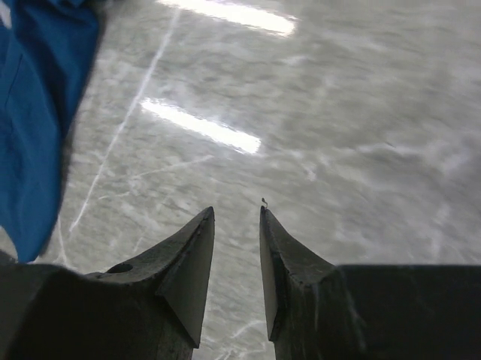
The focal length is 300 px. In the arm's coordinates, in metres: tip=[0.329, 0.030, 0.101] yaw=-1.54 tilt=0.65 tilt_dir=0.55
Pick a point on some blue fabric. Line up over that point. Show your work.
Blue fabric: pixel (47, 49)
Going straight down, the gripper lands at: (282, 167)
Error right in the image ~ -0.204 m
Error up in the image ~ 0.092 m
Image right, in the arm's axes = (cos(yaw), sin(yaw)) = (cos(-1.54), sin(-1.54)) = (0.031, -1.000)
Image up, in the arm's axes = (-sin(yaw), cos(yaw)) = (1.000, 0.031)
Move = error right * image right + error up * image up = -0.204 * (0.031, -1.000) + 0.092 * (1.000, 0.031) = (0.086, 0.207) m
Target = tip + move = (0.329, 0.030) + (0.086, 0.207) = (0.415, 0.237) m
Distance to move = sqrt(0.086**2 + 0.207**2) = 0.224 m
Lined up before the move (within 0.02 m)? 0.224 >= 0.02, so no
